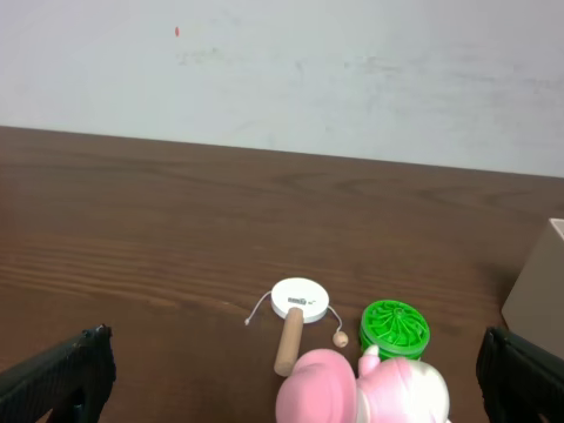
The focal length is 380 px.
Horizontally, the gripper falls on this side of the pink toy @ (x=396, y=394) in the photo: left
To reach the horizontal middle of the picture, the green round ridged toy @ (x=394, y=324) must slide left.
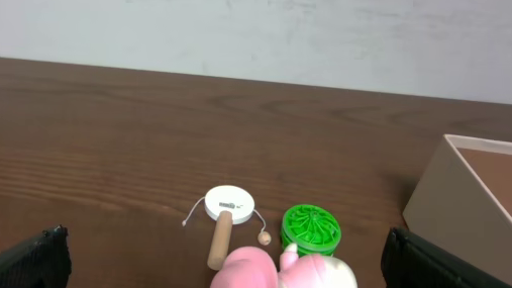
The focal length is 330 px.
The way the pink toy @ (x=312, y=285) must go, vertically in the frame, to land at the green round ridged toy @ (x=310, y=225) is up.
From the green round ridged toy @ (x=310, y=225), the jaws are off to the left as seen in the photo.
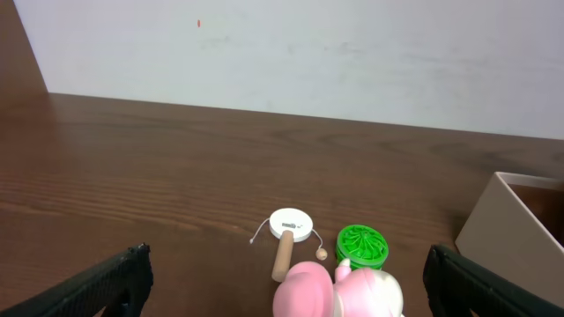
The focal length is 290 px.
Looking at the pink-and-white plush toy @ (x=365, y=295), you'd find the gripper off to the left in this shot.
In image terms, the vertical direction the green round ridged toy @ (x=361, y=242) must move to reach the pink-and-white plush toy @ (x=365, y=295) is down.
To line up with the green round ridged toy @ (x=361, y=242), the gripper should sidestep right.
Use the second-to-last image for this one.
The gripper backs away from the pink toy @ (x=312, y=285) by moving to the left.
